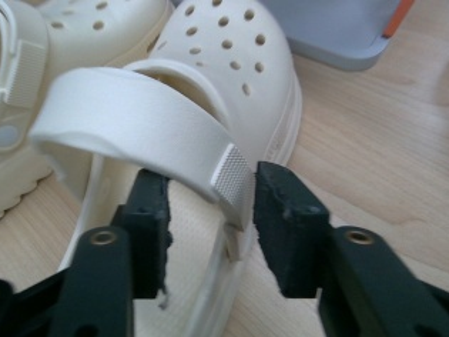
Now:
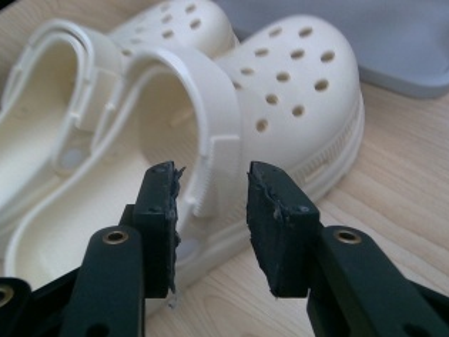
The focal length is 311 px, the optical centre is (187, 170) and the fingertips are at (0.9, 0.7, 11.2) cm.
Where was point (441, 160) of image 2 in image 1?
[363, 128]
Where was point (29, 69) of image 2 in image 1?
out of view
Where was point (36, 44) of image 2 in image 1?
out of view
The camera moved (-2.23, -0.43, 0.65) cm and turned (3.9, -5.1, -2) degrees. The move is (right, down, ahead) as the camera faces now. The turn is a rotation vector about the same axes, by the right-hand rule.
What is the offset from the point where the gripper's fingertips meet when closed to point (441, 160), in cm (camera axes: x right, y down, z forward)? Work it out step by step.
In image 1: (363, 128)
Lens distortion: small
Without the rotation = (363, 128) rotated by (-3.9, 5.1, 2) degrees = (401, 155)
Disparity in x = 401 - 441 = -40 px
Pixels from centre = 401 - 187 = 214 px
Depth = (focal length * move right - pixels from centre * move ahead) / disparity = (311 * (-2.23) - 214 * 0.65) / (-40) = (-693.53 - 139.1) / (-40) = -832.63 / (-40) = 20.8 cm
Right of the camera: about 17.2 cm
Down from the camera: about -0.7 cm
Offset = (right, down, depth) - fingertips = (17.2, -0.7, 20.8) - (0.9, 0.7, 11.2) = (16.3, -1.4, 9.6) cm
Is that point where the fingertips would close? no
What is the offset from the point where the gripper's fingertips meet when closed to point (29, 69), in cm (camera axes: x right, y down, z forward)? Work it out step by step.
In image 1: out of view, so can't triangulate
Estimated depth: about 21.2 cm
Right of the camera: about -10.9 cm
Down from the camera: about -7.0 cm
Offset = (right, down, depth) - fingertips = (-10.9, -7.0, 21.2) - (0.9, 0.7, 11.2) = (-11.8, -7.7, 10.0) cm
Is that point where the fingertips would close? no
